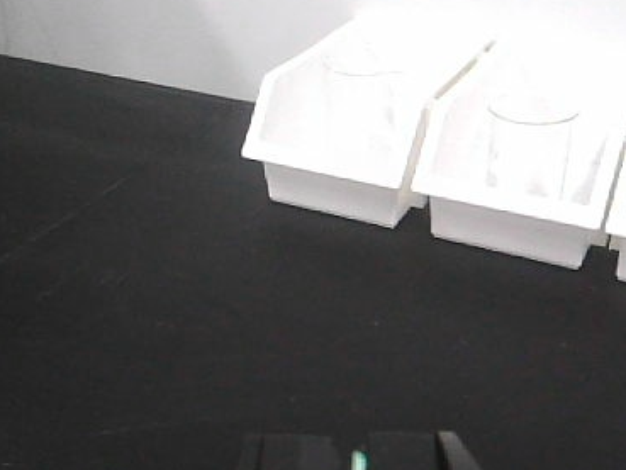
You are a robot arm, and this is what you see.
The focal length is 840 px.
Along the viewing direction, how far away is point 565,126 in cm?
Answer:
67.8 cm
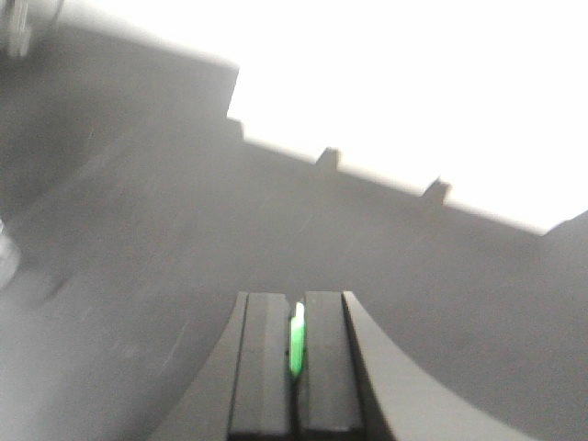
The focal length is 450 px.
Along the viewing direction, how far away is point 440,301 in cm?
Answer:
50.0 cm
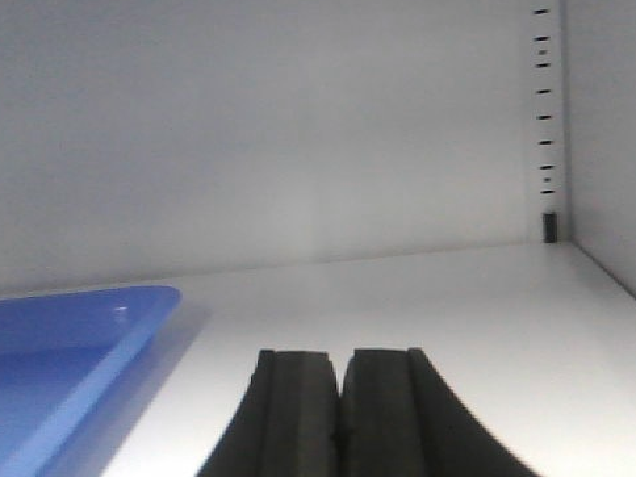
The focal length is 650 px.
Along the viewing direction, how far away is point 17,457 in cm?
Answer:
24.2 cm
